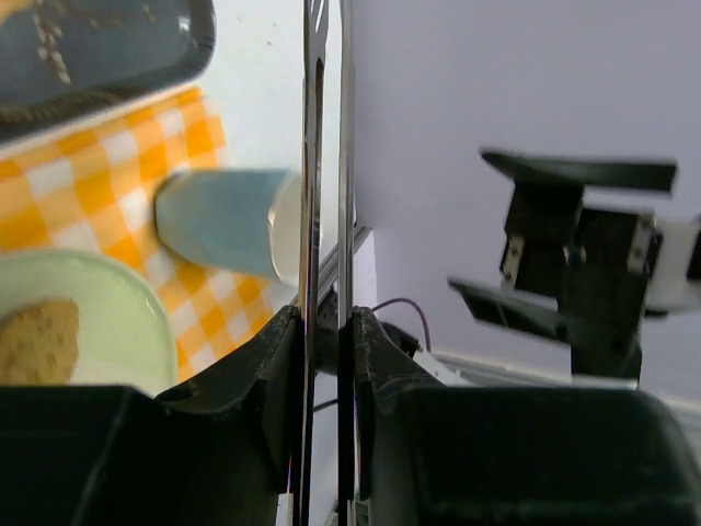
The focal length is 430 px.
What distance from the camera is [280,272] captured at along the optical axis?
0.959 ft

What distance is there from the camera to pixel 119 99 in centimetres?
26.8

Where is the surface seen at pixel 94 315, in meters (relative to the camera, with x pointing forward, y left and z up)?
(0.278, 0.161, -0.031)

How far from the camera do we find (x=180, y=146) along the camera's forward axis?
32.5 cm

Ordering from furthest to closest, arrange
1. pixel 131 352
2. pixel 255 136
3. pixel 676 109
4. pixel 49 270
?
1. pixel 676 109
2. pixel 255 136
3. pixel 131 352
4. pixel 49 270

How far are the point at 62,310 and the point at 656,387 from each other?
0.920m

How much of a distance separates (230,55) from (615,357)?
1.262 ft

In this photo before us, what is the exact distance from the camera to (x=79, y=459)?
0.031 metres

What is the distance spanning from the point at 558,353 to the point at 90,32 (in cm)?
86.3

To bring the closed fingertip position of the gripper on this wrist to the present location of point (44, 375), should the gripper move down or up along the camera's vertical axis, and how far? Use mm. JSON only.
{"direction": "down", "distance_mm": 42}

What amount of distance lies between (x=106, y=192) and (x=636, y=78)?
0.622 m

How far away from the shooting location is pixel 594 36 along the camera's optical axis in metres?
0.537

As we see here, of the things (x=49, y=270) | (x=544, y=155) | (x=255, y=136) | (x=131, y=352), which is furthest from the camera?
(x=544, y=155)

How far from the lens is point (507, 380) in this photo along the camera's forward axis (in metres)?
0.863

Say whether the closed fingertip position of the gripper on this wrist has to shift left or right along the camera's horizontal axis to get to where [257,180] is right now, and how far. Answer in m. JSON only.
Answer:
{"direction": "left", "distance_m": 0.051}

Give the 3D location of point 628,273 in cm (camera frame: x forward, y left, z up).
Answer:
(28.9, -19.4, -0.4)

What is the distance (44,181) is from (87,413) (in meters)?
0.257

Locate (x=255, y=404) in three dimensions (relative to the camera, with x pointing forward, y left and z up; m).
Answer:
(0.068, 0.014, -0.022)

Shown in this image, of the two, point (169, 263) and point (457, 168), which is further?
point (457, 168)

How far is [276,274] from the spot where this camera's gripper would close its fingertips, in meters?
0.146

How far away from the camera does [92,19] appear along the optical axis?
25.3cm

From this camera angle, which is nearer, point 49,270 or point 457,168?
point 49,270

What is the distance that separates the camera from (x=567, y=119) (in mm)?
598

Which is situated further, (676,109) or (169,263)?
(676,109)

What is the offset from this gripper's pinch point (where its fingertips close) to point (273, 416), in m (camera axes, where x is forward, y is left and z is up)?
(-0.075, 0.007, -0.009)

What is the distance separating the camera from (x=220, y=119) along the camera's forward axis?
357 millimetres
